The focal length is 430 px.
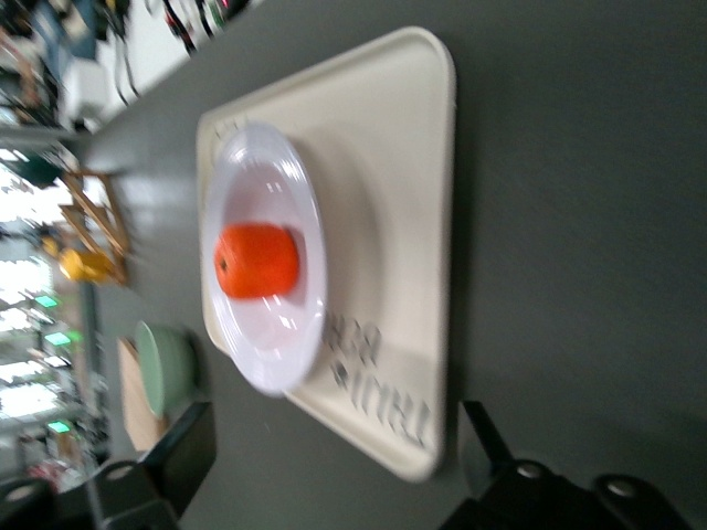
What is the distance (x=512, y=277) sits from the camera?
0.212m

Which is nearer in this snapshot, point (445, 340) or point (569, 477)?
point (569, 477)

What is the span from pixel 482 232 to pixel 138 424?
968 millimetres

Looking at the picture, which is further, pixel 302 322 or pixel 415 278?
pixel 302 322

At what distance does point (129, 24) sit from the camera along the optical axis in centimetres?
79.3

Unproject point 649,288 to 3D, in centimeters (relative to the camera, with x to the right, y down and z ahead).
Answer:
(11.5, 0.9, 16.7)

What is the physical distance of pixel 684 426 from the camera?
0.162 m

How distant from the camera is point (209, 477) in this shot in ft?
2.011

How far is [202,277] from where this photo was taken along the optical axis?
1.840 ft

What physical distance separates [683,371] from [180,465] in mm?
179

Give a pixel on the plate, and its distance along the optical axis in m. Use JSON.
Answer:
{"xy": [265, 330], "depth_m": 0.399}

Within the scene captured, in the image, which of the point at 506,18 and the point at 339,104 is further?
the point at 339,104

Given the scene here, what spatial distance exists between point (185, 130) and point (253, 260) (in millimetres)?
327

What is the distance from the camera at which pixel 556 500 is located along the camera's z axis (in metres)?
0.098

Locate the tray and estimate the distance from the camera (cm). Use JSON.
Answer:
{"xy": [398, 221], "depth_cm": 26.8}

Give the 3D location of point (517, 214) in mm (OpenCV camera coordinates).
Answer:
(78, -25, 207)

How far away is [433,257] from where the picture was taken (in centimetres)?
24.8

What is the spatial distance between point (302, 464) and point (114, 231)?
0.775 meters

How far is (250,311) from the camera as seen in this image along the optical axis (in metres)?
0.430
